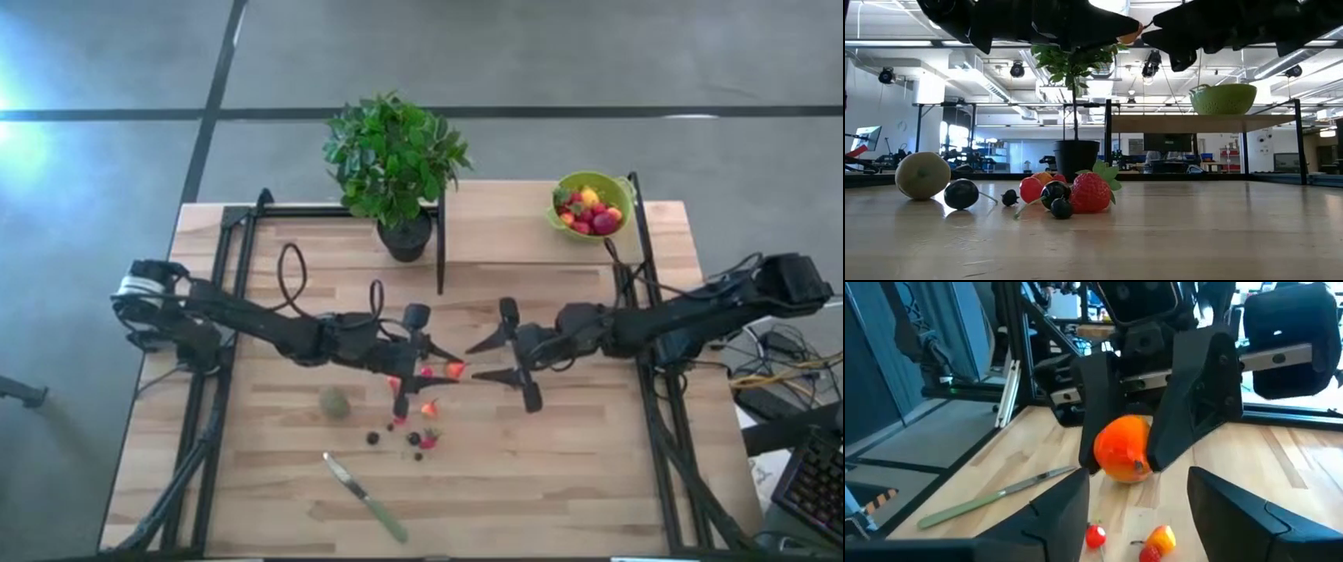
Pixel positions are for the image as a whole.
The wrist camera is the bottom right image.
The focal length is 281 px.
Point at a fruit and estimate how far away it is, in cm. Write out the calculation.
Location: (1121, 448)
Edges: (1120, 417), (1122, 481)
Size in the image = sqrt((1122 - 1120)^2 + (481 - 417)^2) = 64 px
Actual size: about 2.8 cm
Distance from the camera = focal length * actual size / size in the image = 281 * 2.8 / 64 = 12.3 cm
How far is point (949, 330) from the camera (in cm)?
276.6
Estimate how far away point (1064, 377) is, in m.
0.213
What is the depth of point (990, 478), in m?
0.423
